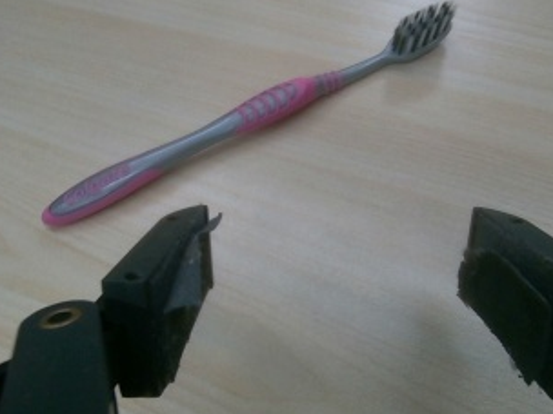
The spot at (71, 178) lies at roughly 16.6 centimetres from the camera.
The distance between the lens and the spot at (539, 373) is 6.7 centimetres.
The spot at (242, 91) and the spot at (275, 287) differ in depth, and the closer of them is the spot at (275, 287).
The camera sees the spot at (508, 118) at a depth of 15.7 centimetres.
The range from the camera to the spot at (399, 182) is 14.8 centimetres.
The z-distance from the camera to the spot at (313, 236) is 14.2 centimetres.
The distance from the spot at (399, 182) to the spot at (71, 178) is 13.1 centimetres.
